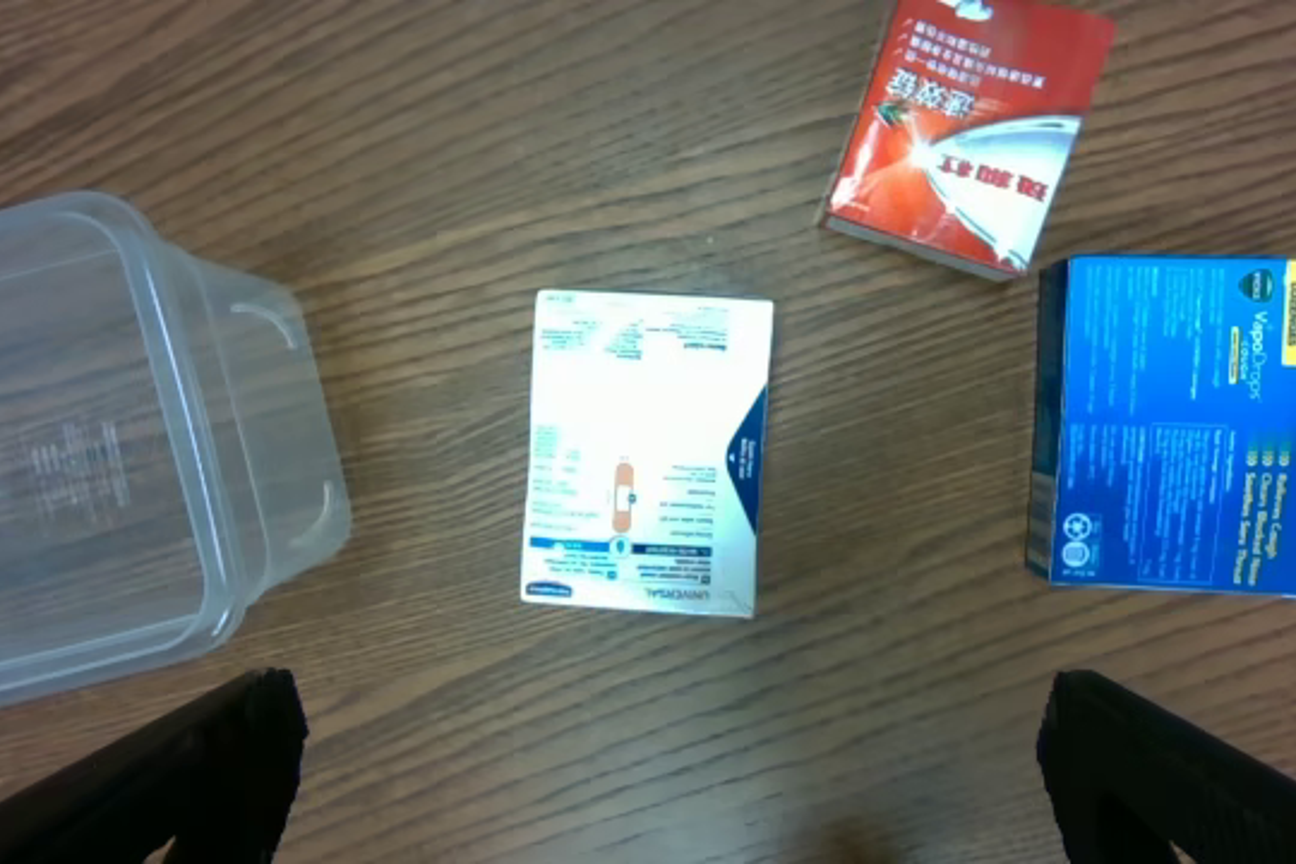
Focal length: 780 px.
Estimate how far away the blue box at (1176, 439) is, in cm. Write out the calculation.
Physical size ≈ 11.1 cm
Opposite edges: (1169, 588), (1186, 257)
Apparent size = √((1186 - 1169)² + (588 - 257)²) = 331 px
Depth = focal length × physical size / apparent size = 780 × 11.1 / 331 = 26.2 cm
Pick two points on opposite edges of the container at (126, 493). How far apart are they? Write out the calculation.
Physical size ≈ 13.4 cm
Opposite edges: (25, 204), (138, 670)
Apparent size = √((138 - 25)² + (670 - 204)²) = 480 px
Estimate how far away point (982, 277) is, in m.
0.287
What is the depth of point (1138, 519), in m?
0.261
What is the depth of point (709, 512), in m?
0.265
